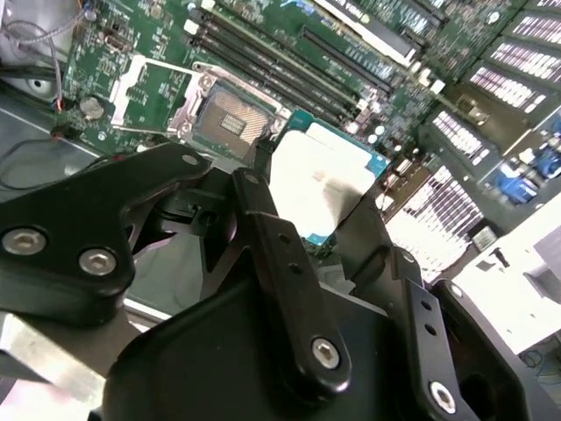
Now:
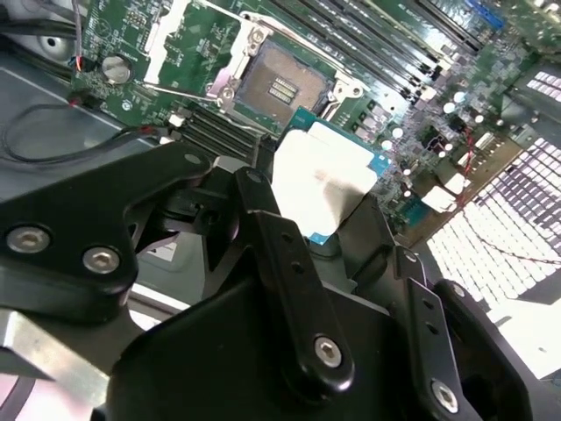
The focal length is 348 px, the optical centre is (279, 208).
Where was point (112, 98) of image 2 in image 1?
[90, 130]
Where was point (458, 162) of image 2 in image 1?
[384, 184]
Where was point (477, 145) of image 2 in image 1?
[398, 169]
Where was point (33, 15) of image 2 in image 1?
[22, 62]
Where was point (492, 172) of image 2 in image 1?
[409, 192]
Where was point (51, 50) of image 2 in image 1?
[37, 90]
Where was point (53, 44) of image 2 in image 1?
[38, 85]
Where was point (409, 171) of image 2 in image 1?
hidden
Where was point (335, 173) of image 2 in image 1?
moved
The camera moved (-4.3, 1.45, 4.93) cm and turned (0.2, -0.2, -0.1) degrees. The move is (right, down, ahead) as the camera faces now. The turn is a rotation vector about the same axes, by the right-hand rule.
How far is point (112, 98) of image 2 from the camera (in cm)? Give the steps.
Match in image 1: (90, 130)
Lens distortion: small
With the camera's turn undone = (90, 130) rotated by (-0.2, 0.2, 0.1) degrees = (92, 131)
Parallax in y = 131 - 98 = 33 px
Pixels from centre = 131 - 208 = -77 px
Depth = (focal length * move down - pixels from centre * move ahead) / parallax = (348 * 1.45 - (-77) * 4.93) / 33 = (504.6 - (-379.61)) / 33 = 884.21 / 33 = 26.8 cm
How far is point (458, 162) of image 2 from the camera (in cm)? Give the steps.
Match in image 1: (384, 184)
Lens distortion: small
With the camera's turn undone = (384, 184) rotated by (-0.2, 0.2, 0.1) degrees = (385, 185)
Parallax in x = 385 - 458 = -73 px
Pixels from centre = 385 - 279 = 106 px
Depth = (focal length * move right - pixels from centre * move ahead) / parallax = (348 * (-4.3) - 106 * 4.93) / (-73) = (-1496.4 - 522.58) / (-73) = -2018.98 / (-73) = 27.7 cm
